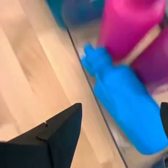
Estimate the distance from the camera to the blue bottle at (126,107). Measure in cm. No need to be exact. Format: JSON
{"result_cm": 22}

Find the depth of the spot at pixel (67,55). Measure in cm. No need to be exact. Format: JSON
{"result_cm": 29}

What is the Euclidean distance between the spot at pixel (67,55) and the blue bottle at (126,107)? Measure in cm. No need to be exact. Format: JSON
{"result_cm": 14}

Determine the additional camera distance of the spot at pixel (32,69) over the spot at pixel (134,23). Measure in cm. No need to be exact. Format: JSON
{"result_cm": 11}

Looking at this photo, what's the depth of the spot at pixel (104,149)? Measure in cm. No need to be exact. Format: JSON
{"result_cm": 25}

